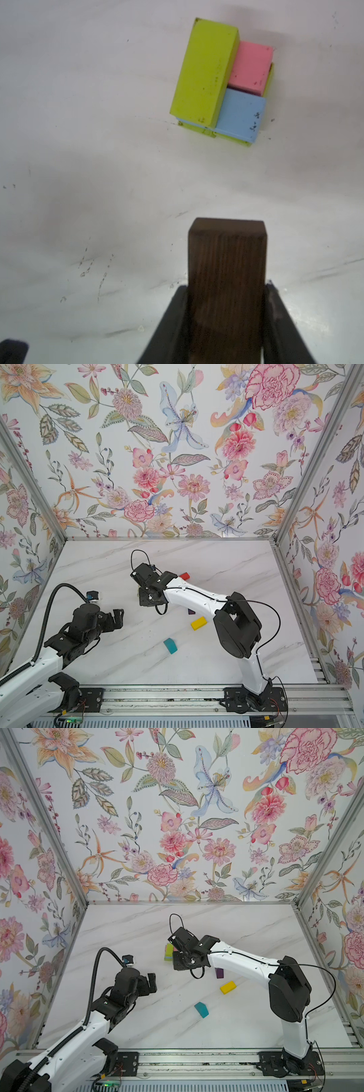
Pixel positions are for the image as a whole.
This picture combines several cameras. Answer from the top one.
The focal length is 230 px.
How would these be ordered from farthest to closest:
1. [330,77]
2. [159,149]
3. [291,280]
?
[159,149] > [291,280] > [330,77]

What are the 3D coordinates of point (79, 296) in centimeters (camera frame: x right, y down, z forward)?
(-9.7, 10.5, 25.1)

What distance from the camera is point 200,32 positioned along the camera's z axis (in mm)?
141

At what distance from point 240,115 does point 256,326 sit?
4.53 inches

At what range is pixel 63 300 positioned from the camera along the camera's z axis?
259mm

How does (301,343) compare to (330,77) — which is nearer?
(301,343)

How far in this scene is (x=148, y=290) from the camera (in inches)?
8.70

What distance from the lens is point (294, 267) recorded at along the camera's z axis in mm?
169

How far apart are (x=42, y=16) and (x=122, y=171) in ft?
0.56

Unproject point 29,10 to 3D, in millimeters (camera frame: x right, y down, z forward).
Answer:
(-151, -164, 253)

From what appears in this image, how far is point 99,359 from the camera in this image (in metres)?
0.25

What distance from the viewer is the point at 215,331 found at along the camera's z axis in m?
0.09

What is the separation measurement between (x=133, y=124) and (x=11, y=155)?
147 mm

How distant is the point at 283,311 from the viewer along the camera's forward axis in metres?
0.07

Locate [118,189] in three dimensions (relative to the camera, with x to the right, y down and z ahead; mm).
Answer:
(-56, 6, 226)

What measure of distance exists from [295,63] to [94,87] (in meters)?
0.18

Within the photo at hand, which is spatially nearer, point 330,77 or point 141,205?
point 330,77

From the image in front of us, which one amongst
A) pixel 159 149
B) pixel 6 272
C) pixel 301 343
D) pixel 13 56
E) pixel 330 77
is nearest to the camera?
pixel 301 343

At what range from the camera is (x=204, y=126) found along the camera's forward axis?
14.6cm

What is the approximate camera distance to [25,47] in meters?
0.26

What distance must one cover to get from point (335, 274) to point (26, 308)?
0.30 meters

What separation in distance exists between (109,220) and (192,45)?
0.16 meters

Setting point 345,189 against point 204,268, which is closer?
point 204,268
